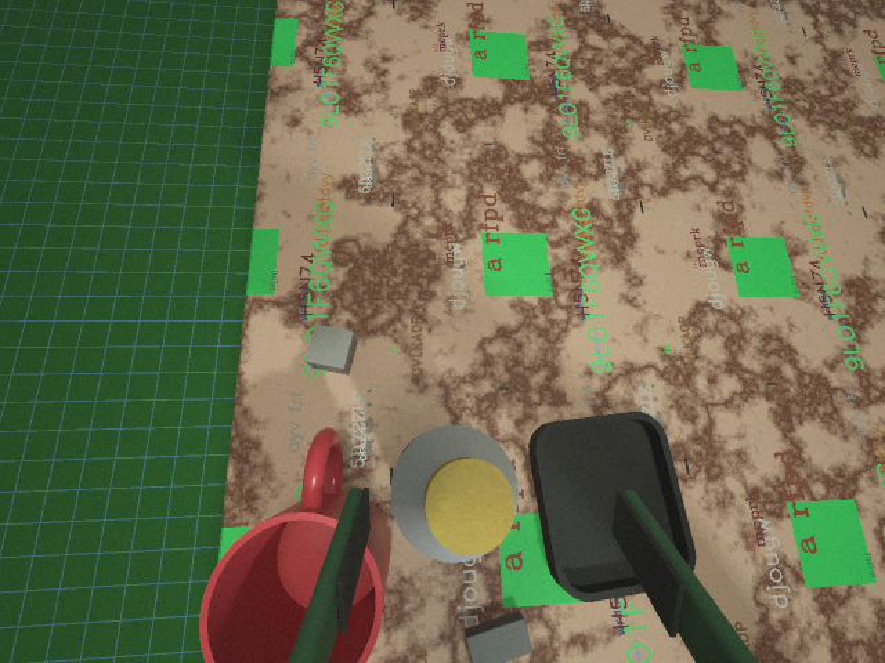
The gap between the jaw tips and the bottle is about 13 millimetres.
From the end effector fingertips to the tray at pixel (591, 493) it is 174 millimetres.
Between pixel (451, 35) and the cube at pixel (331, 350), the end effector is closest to the cube at pixel (331, 350).
